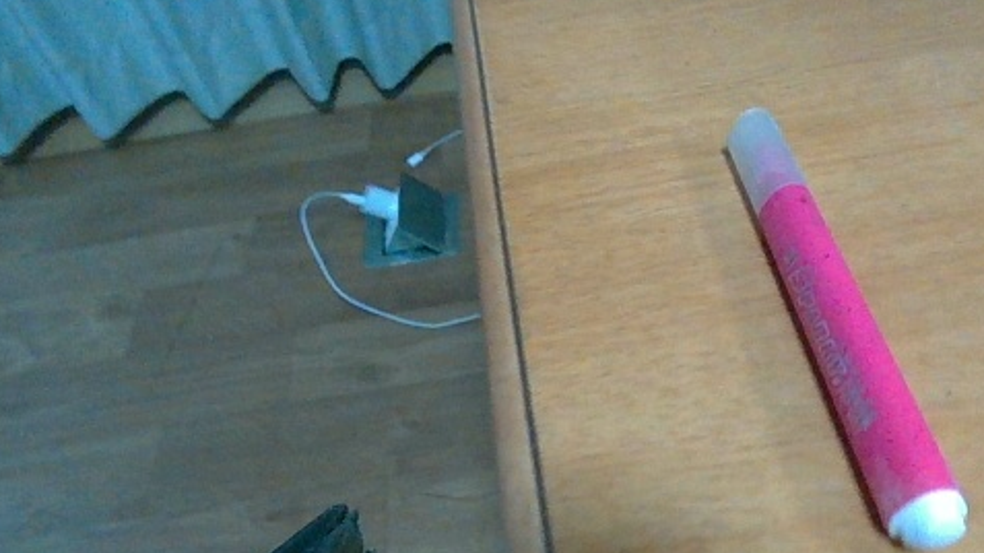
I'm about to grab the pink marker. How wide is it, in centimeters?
approximately 1.6cm
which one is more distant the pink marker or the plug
the plug
